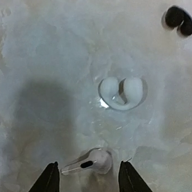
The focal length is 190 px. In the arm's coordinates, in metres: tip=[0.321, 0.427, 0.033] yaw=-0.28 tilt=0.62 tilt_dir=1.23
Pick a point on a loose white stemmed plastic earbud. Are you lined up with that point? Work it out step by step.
Loose white stemmed plastic earbud: at (91, 160)
Spot straight below the gripper: (88, 164)
Error right in the image ≈ 0.003 m
Error up in the image ≈ 0.002 m
Image right, in the arm's axes = (cos(yaw), sin(yaw)) = (cos(-0.28), sin(-0.28)) = (0.961, -0.276)
Image up, in the arm's axes = (-sin(yaw), cos(yaw)) = (0.276, 0.961)
Move = error right × image right + error up × image up = 0.003 × (0.961, -0.276) + 0.002 × (0.276, 0.961) = (0.003, 0.001) m
New position = tip + move = (0.321, 0.427) + (0.003, 0.001) = (0.324, 0.428) m
Length of the move = √(0.003² + 0.001²) = 0.003 m
Lined up (within 0.02 m)? 0.003 < 0.02, so yes
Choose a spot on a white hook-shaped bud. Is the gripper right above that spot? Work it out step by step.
White hook-shaped bud: at (133, 90)
Spot straight below the gripper: (88, 164)
Error right in the image ≈ 0.033 m
Error up in the image ≈ 0.046 m
Image right, in the arm's axes = (cos(yaw), sin(yaw)) = (cos(-0.28), sin(-0.28)) = (0.961, -0.276)
Image up, in the arm's axes = (-sin(yaw), cos(yaw)) = (0.276, 0.961)
Move = error right × image right + error up × image up = 0.033 × (0.961, -0.276) + 0.046 × (0.276, 0.961) = (0.044, 0.035) m
New position = tip + move = (0.321, 0.427) + (0.044, 0.035) = (0.365, 0.462) m
Length of the move = √(0.044² + 0.035²) = 0.056 m
Lined up (within 0.02 m)? 0.056 ≥ 0.02, so no
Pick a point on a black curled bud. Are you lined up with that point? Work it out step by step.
Black curled bud: at (179, 20)
Spot straight below the gripper: (88, 164)
Error right in the image ≈ 0.071 m
Error up in the image ≈ 0.095 m
Image right, in the arm's axes = (cos(yaw), sin(yaw)) = (cos(-0.28), sin(-0.28)) = (0.961, -0.276)
Image up, in the arm's axes = (-sin(yaw), cos(yaw)) = (0.276, 0.961)
Move = error right × image right + error up × image up = 0.071 × (0.961, -0.276) + 0.095 × (0.276, 0.961) = (0.094, 0.072) m
New position = tip + move = (0.321, 0.427) + (0.094, 0.072) = (0.415, 0.499) m
Length of the move = √(0.094² + 0.072²) = 0.118 m
Lined up (within 0.02 m)? 0.118 ≥ 0.02, so no
